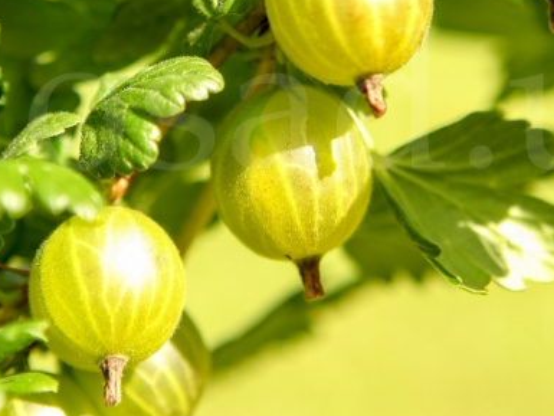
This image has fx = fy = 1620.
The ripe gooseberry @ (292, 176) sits 19 cm from the camera.
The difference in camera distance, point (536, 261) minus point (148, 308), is 3 cm.
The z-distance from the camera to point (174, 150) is 22 cm.
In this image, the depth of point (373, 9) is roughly 18 cm.
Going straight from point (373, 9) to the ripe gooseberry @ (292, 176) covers 2 cm.
